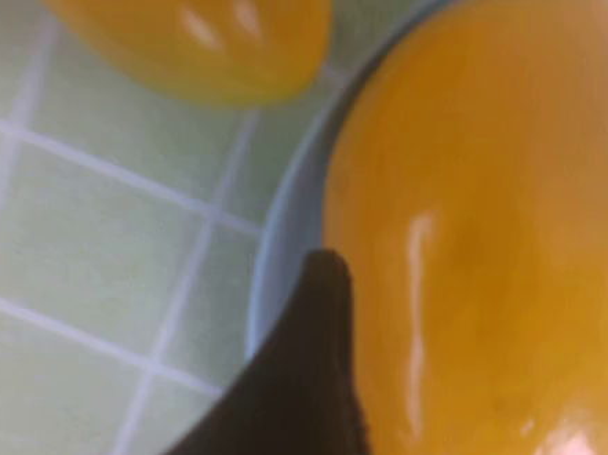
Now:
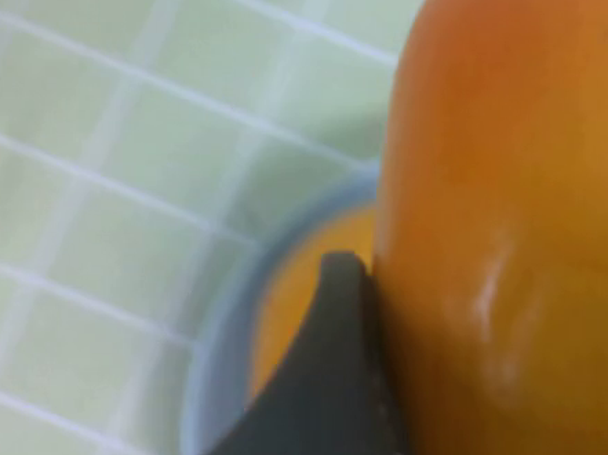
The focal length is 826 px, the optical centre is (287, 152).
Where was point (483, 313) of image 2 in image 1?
moved
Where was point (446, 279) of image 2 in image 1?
moved
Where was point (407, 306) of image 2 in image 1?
moved
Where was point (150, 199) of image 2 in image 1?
hidden
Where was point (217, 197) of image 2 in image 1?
hidden
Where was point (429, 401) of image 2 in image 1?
moved
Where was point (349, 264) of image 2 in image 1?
on the gripper
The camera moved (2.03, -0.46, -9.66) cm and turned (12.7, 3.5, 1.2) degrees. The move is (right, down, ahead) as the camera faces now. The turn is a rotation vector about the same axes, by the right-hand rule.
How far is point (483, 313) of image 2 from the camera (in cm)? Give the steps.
Same point in image 1: it moved, so can't triangulate
Depth by eye: about 8.6 cm
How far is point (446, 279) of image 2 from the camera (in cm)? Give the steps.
Same point in image 1: it moved, so can't triangulate
Depth by eye: about 9.0 cm
